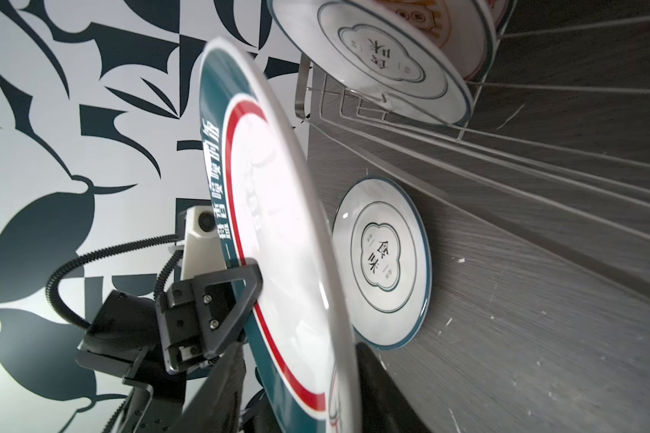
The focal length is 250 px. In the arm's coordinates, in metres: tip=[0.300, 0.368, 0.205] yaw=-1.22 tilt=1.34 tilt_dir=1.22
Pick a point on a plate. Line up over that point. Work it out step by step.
Plate: pixel (379, 233)
Where the gripper would land: (600, 320)
Error right in the picture ≈ -0.172 m
Error up in the picture ≈ 0.067 m
Picture right, in the arm's axes = (cos(yaw), sin(yaw)) = (cos(-1.22), sin(-1.22)) = (0.344, -0.939)
Picture up, in the arm's axes = (-sin(yaw), cos(yaw)) = (0.939, 0.344)
Move = error right * picture right + error up * picture up = -0.172 * (0.344, -0.939) + 0.067 * (0.939, 0.344) = (0.004, 0.185) m
Goal = tip + move = (0.300, 0.368) + (0.004, 0.185) = (0.304, 0.553) m
Length of the move = sqrt(0.004^2 + 0.185^2) = 0.185 m
Lined up already (within 0.02 m)? 0.185 >= 0.02, so no
